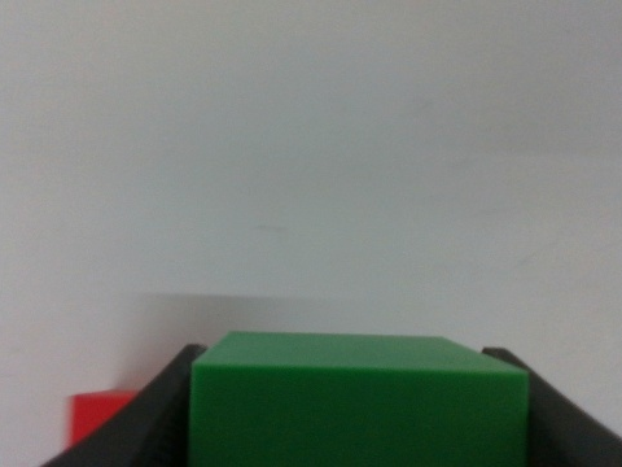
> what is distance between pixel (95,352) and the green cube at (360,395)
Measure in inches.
Roughly 8.9 inches.
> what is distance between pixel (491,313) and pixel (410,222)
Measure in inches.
Roughly 2.5 inches.
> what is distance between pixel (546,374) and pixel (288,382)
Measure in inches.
Roughly 9.5 inches.
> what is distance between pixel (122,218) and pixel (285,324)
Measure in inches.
Roughly 3.9 inches.
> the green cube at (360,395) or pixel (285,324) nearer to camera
The green cube at (360,395).
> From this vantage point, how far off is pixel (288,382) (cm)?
Roughly 9.5 centimetres.
